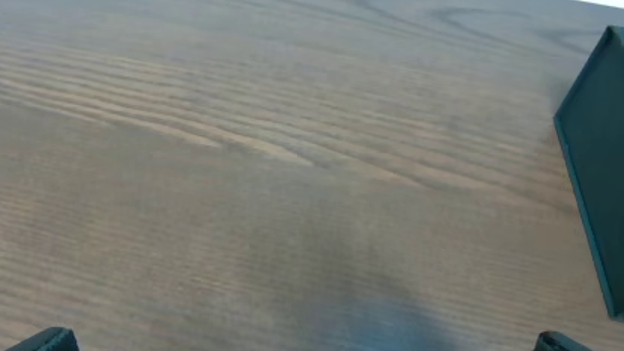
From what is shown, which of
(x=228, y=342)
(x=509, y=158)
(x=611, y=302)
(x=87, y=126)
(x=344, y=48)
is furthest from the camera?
(x=344, y=48)

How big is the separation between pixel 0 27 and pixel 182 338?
12.74 inches

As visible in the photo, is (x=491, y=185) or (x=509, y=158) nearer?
(x=491, y=185)

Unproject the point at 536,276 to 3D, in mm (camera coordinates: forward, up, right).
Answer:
(278, -58, 128)

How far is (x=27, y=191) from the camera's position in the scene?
0.917ft

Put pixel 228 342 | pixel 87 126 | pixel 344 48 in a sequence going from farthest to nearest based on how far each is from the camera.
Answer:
pixel 344 48, pixel 87 126, pixel 228 342

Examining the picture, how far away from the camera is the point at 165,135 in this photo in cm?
32.5

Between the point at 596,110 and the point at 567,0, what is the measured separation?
295 millimetres

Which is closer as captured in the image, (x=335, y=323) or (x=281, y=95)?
(x=335, y=323)

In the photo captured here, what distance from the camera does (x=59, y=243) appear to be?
257 millimetres

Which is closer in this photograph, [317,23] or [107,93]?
[107,93]

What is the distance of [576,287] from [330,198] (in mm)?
149

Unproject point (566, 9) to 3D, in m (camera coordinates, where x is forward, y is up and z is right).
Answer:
(0.539, 0.181, 0.278)

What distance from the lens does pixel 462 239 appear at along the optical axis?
0.29m

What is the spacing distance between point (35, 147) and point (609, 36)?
14.93 inches

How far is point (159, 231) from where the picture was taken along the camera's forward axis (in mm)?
270

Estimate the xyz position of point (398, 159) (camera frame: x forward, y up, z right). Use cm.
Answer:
(33.4, 1.1, 5.8)

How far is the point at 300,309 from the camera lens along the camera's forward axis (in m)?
0.25

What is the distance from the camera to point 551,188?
0.33 m

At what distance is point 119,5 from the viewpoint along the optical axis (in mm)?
440

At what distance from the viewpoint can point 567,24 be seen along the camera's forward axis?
512 millimetres

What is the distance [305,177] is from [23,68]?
0.766 feet

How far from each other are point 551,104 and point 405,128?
138 mm
